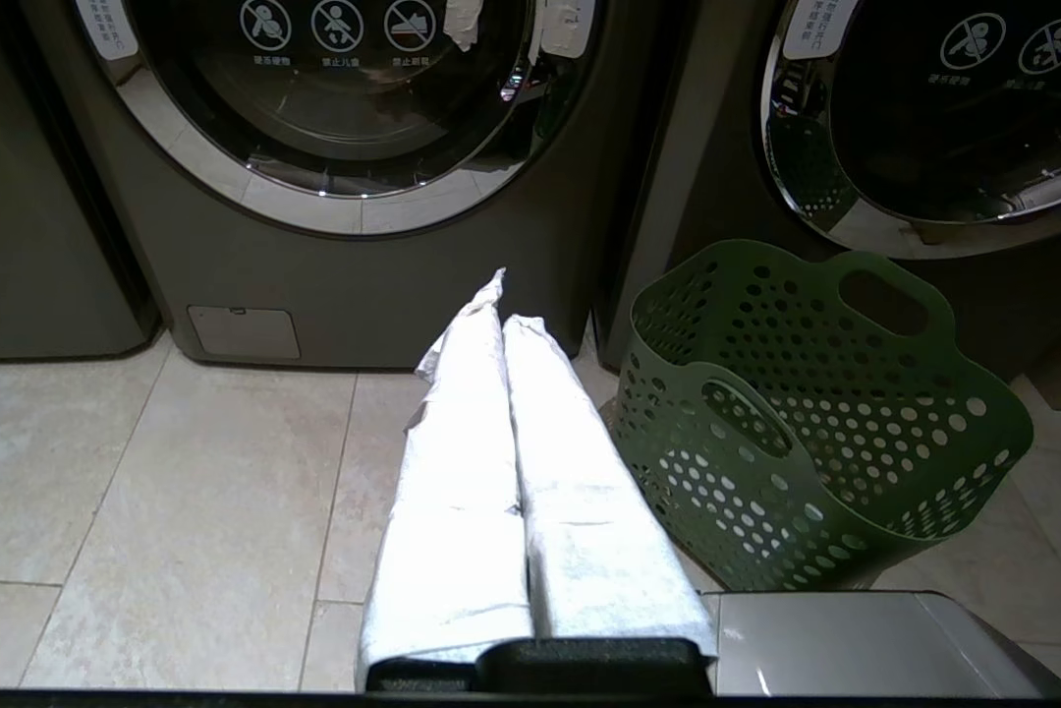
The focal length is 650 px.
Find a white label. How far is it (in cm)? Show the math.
Pixel: (822, 28)
Endpoints: (786, 29), (845, 29)
Apparent size = 845 - 786 = 59 px
True size ≈ 5.6 cm
Distance from the camera = focal length · true size / apparent size = 650 · 5.6 / 59 = 61.7 cm
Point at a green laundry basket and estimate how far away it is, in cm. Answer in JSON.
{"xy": [822, 441], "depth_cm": 87.3}
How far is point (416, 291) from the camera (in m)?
0.946
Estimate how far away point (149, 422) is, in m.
1.033
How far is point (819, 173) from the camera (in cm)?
74.5
